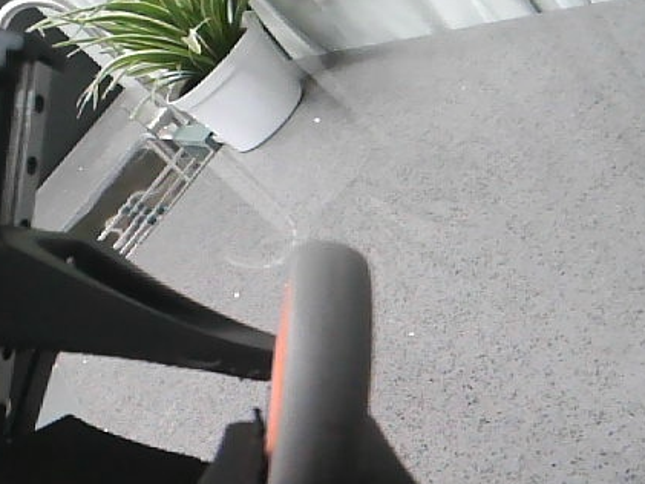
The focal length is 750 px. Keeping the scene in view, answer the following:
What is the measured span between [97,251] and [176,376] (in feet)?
2.09

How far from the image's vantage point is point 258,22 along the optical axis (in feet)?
3.71

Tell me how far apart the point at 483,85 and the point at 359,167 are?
0.523 feet

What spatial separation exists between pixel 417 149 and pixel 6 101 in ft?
2.08

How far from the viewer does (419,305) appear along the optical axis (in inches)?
23.41

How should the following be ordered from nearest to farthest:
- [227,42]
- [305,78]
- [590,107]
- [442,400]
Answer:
1. [442,400]
2. [590,107]
3. [227,42]
4. [305,78]

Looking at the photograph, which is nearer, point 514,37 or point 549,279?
point 549,279

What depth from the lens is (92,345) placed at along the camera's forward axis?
16.4 cm

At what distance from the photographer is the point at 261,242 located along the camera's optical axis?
2.935 ft

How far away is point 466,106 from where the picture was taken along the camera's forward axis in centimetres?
77.2

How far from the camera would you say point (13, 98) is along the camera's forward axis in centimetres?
17.2

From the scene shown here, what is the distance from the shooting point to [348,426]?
8.2 cm

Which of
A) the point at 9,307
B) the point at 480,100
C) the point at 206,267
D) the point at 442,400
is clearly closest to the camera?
the point at 9,307

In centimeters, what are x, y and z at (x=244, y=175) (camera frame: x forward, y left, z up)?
(110.5, 11.5, 9.8)

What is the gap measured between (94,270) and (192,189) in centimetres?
106.9

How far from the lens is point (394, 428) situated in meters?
0.52

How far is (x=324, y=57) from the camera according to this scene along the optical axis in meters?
1.23

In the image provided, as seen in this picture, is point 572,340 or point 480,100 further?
point 480,100

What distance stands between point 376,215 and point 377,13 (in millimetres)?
393

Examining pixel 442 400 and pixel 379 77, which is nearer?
pixel 442 400

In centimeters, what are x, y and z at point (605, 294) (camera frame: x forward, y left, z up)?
(47.4, -17.6, -3.3)

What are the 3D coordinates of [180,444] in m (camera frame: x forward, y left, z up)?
(0.705, 0.136, -0.193)

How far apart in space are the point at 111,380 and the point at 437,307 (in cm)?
51.6
